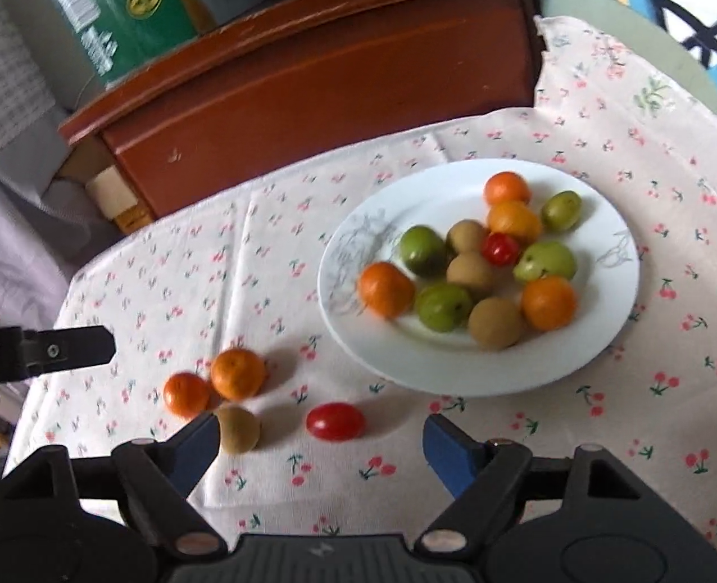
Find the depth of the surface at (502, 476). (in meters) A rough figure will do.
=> About 0.08 meters from the camera.
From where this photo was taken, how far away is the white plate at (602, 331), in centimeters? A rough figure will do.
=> Depth: 19 centimeters.
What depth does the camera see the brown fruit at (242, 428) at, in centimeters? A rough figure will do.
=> About 21 centimeters from the camera.
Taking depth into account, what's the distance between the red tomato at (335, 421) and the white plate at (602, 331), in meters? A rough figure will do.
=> About 0.14 meters apart.
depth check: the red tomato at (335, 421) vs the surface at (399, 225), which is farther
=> My answer is the surface at (399, 225).
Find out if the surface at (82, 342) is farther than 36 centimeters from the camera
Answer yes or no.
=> no
